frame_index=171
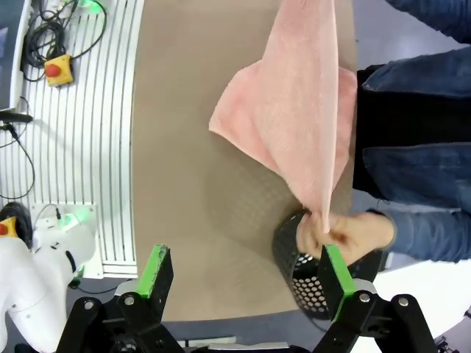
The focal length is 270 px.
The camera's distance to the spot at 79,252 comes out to 24.3 inches.
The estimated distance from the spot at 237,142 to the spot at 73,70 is 21.6 inches.
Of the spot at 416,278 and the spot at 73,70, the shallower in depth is the spot at 73,70.
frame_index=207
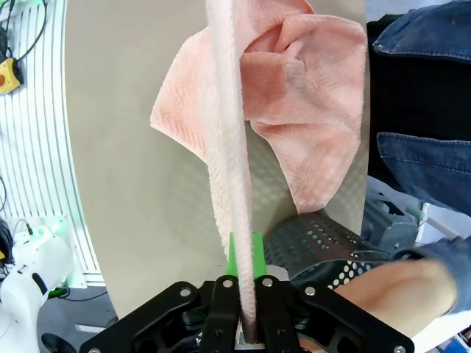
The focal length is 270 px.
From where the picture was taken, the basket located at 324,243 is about 14.7 inches away.
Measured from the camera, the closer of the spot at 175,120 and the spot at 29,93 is the spot at 175,120.
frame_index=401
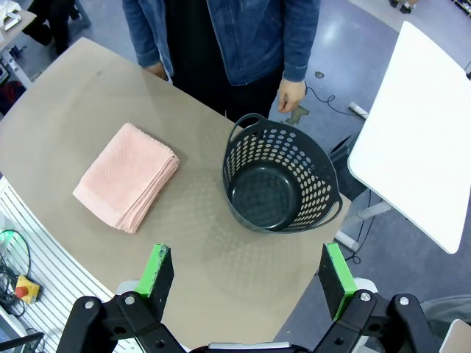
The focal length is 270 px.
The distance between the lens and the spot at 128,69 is 32.3 inches.
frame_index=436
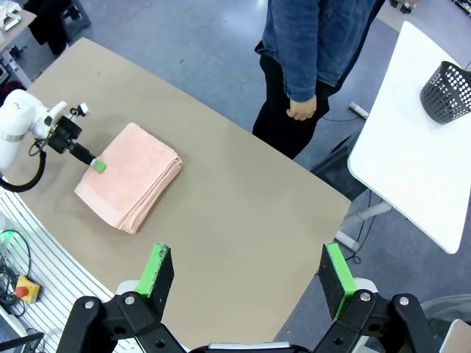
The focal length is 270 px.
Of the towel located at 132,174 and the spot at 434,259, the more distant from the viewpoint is the spot at 434,259.
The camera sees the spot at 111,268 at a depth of 24.8 inches.
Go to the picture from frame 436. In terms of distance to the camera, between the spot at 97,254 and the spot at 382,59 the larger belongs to the spot at 382,59.
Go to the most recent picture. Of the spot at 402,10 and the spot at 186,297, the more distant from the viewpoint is the spot at 402,10.
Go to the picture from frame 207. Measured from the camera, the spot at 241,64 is 15.3 inches away.
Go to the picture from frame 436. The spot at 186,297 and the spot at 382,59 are 107.6 inches apart.
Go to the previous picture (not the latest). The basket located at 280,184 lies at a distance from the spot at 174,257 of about 13.8 inches.
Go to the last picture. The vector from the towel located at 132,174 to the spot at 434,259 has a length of 85.4 inches.
